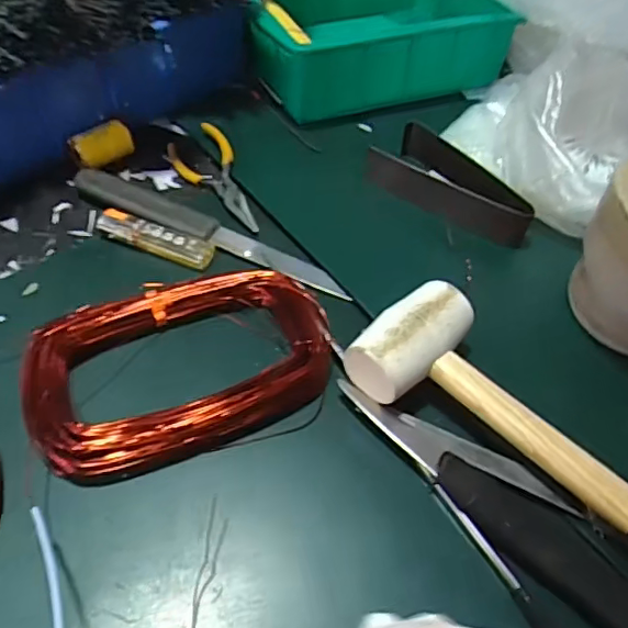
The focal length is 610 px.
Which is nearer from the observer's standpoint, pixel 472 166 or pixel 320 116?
pixel 472 166

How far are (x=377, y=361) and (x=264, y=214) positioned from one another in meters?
0.182

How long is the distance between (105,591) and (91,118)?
0.362 m

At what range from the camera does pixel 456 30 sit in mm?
544

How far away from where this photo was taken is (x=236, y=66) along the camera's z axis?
0.576 m

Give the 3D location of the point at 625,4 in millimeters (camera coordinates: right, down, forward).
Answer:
(247, -245, 483)

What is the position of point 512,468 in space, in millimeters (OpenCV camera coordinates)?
(113, 88, 346)

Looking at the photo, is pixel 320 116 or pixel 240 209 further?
pixel 320 116

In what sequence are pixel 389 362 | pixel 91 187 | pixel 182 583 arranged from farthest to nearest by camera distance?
1. pixel 91 187
2. pixel 389 362
3. pixel 182 583

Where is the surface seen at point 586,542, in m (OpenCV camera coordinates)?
(0.144, 0.121, 0.323)

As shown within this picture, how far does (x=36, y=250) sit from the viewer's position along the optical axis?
1.454 ft

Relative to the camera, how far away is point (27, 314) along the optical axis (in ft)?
1.324

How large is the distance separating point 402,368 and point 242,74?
0.372 m

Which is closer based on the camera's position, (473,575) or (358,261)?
(473,575)

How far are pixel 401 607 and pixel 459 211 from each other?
284 millimetres

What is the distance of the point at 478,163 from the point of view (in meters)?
0.496

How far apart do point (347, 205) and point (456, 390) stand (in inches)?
8.82

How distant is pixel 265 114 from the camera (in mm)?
543

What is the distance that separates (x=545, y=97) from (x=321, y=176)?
0.619 ft

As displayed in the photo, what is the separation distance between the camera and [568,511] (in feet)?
1.094

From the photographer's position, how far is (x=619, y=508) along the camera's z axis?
1.030 ft

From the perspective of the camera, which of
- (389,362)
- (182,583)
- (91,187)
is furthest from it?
(91,187)

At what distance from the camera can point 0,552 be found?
31.1 centimetres
